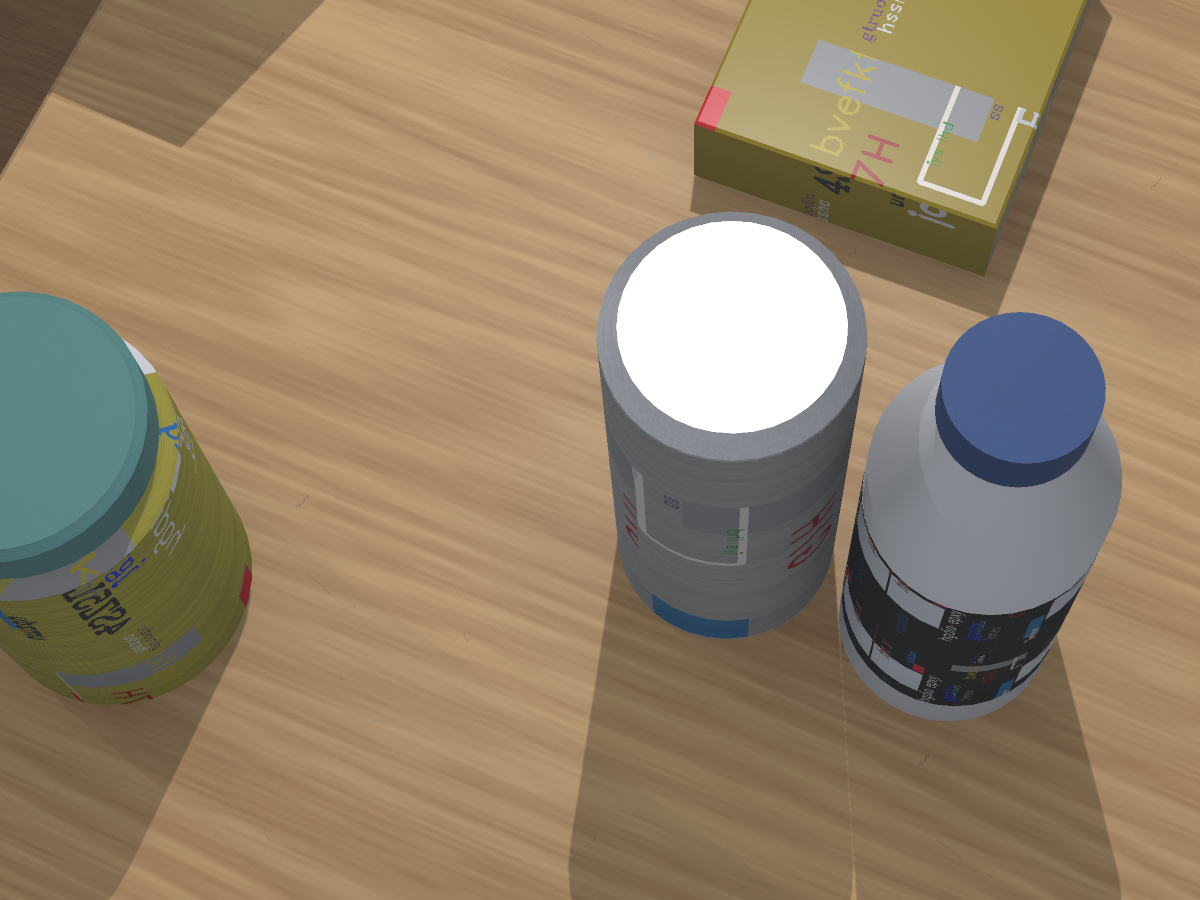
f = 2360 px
So how far away from us is the surface at (278, 798) in this picture?
A: 117.0 cm
B: 27.4 cm
C: 241.7 cm
D: 56.6 cm
Answer: D
The surface at (724, 586): how much farther than the can at (729, 417)?
A: 13.8 cm
B: 7.8 cm
Answer: B
Depth estimate for the surface at (1143, 552), please.
A: 35.2 cm
B: 57.9 cm
Answer: B
Which has more distance from the camera: the surface at (971, 265) or the bottle at (979, 518)?
A: the bottle at (979, 518)
B: the surface at (971, 265)
Answer: B
Need depth of the surface at (861, 639) from the camera.
A: 77.2 cm
B: 54.6 cm
Answer: B
